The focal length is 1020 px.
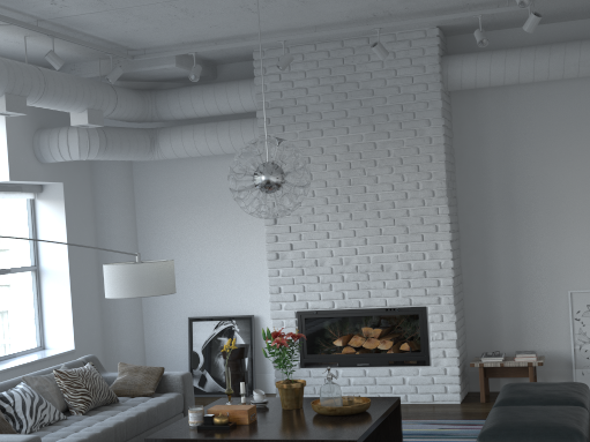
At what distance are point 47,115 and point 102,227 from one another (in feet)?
4.36

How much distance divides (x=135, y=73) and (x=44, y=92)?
1526 mm

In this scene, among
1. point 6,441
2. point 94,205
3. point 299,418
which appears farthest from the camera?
point 94,205

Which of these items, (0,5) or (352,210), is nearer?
(0,5)

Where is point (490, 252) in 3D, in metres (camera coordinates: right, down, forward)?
(1.74, 0.28, 9.32)

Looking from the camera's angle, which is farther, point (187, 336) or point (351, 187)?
point (187, 336)

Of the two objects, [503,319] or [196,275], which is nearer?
[503,319]

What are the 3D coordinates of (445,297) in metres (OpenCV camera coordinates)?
(1.28, 0.65, 8.85)

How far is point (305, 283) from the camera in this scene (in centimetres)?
918

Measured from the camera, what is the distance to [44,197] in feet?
31.4

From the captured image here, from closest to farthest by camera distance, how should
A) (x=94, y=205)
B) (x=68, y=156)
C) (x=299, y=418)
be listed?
(x=299, y=418) → (x=68, y=156) → (x=94, y=205)

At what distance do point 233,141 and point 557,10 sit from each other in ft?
9.88

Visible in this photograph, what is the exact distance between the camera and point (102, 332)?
33.0 feet

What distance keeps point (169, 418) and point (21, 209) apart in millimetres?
37442

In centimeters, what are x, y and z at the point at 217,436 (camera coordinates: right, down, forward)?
(-46, 128, 603)

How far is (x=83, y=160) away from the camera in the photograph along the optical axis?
32.6 feet

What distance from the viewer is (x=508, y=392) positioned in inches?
261

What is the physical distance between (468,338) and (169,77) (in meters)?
3.68

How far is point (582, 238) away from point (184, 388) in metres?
3.77

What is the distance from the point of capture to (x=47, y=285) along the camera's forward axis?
957cm

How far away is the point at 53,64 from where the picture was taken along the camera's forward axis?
24.6ft

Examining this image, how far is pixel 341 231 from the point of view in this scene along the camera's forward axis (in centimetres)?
908

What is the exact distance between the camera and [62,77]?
813 centimetres
